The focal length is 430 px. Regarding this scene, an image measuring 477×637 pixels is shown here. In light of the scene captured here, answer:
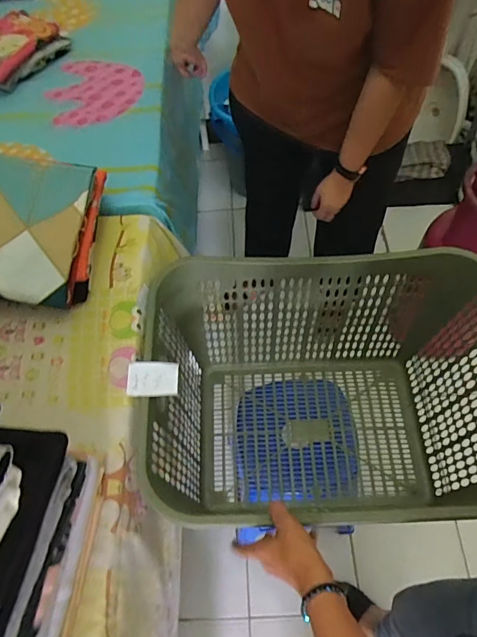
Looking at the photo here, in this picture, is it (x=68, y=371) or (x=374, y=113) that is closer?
(x=68, y=371)

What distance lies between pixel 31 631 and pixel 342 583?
967 mm

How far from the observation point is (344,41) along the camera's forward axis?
2.409 ft

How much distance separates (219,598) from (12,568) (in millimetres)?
946

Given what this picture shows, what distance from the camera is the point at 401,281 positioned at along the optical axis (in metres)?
0.768

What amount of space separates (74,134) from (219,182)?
980 mm

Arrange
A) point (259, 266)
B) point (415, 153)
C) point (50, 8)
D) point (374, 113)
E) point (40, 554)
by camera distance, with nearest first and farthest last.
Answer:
1. point (40, 554)
2. point (259, 266)
3. point (374, 113)
4. point (50, 8)
5. point (415, 153)

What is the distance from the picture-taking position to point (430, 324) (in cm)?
85.7

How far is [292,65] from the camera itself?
80.1 cm

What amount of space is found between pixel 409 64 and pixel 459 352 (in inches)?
19.12

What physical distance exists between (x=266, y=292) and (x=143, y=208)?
0.870 ft

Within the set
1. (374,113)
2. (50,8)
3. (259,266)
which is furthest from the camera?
(50,8)

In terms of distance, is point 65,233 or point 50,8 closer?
point 65,233

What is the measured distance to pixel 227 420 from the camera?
2.904 feet

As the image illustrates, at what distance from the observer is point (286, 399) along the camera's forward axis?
0.904 m

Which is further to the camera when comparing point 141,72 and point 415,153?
point 415,153

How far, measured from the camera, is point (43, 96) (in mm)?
996

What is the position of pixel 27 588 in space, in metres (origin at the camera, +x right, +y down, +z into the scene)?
(-0.190, 0.243, 0.358)

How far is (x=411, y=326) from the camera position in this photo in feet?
2.856

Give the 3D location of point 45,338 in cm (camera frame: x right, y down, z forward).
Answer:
(-29.3, 3.4, 65.1)

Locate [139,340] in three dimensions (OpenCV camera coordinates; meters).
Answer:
(-0.149, 0.037, 0.643)

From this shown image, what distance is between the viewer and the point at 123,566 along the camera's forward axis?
509 mm

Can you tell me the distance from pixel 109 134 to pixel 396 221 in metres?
1.319
